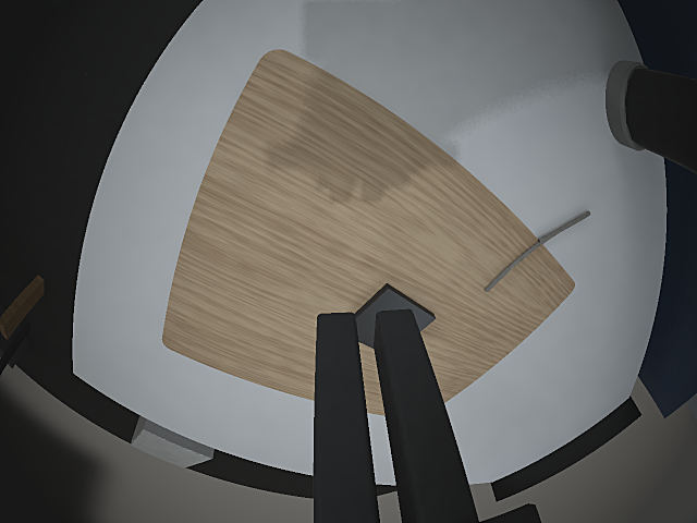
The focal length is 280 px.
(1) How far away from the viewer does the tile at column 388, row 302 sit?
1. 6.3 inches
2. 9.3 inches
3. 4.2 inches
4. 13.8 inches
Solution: 2
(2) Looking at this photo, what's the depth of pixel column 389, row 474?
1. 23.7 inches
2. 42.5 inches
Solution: 1
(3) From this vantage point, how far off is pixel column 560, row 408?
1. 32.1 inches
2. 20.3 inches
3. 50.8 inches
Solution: 2
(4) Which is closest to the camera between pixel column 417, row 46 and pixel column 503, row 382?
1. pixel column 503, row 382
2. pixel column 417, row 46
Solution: 2
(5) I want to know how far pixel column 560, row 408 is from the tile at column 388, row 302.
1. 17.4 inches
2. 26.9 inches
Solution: 2
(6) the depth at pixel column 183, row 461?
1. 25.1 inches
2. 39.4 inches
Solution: 2
